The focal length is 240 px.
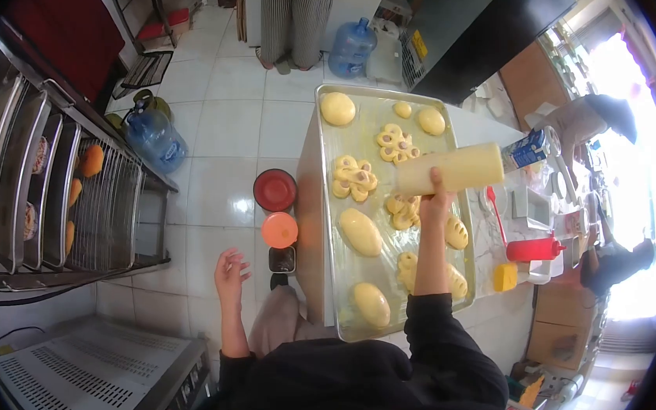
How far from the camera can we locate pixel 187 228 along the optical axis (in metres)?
1.140

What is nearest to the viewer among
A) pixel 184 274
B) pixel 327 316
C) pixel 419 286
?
pixel 419 286

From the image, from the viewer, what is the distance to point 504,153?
0.629m

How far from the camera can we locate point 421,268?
16.14 inches

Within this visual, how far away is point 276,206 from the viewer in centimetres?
115.6

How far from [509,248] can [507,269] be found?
10.7 centimetres

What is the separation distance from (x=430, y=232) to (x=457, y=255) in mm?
248

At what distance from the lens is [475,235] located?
1.925 feet

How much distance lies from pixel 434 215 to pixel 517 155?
0.488 m

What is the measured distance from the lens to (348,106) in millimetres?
530

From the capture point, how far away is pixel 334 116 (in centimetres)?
52.5

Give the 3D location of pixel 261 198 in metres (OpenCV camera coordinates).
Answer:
(-0.317, -0.033, 1.117)

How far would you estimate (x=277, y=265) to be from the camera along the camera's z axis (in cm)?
113.1

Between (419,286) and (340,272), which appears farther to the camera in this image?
(340,272)

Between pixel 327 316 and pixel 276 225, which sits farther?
pixel 276 225

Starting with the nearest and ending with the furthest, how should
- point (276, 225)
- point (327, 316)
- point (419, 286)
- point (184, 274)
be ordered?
1. point (419, 286)
2. point (327, 316)
3. point (276, 225)
4. point (184, 274)

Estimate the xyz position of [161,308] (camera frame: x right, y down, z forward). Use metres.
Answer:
(-0.921, 0.579, 1.008)

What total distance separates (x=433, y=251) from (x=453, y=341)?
16.6 centimetres

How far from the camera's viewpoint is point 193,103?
4.034ft

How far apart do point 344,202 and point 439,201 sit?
0.210 metres

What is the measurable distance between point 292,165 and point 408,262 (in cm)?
97.5

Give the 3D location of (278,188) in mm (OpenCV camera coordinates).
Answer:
(-239, -81, 1137)
